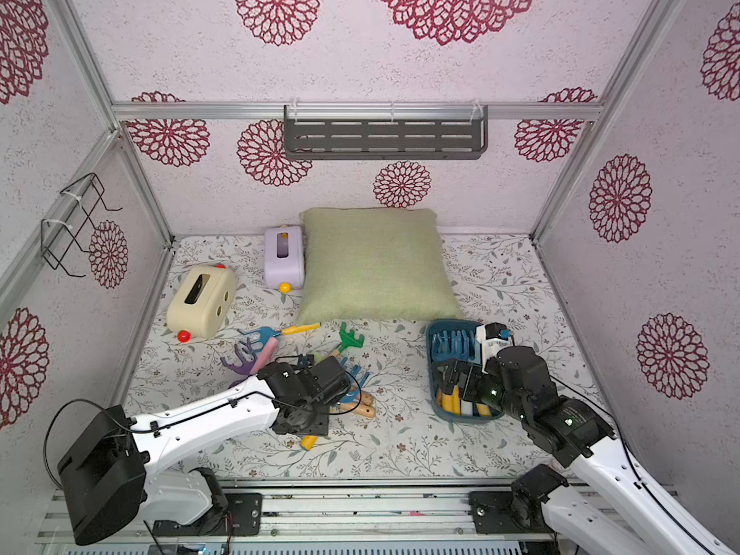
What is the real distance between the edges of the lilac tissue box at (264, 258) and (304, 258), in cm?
10.8
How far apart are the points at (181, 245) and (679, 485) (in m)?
1.35
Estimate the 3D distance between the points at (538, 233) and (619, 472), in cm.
90.3
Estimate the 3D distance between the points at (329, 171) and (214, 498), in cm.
83.6
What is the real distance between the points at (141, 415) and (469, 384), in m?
0.51
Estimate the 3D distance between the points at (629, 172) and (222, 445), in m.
1.10
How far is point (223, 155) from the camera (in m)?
1.07
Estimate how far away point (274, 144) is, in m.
1.04
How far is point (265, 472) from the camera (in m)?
0.81
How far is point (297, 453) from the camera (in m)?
0.83
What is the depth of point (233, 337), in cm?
101.3
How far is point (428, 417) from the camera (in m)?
0.88
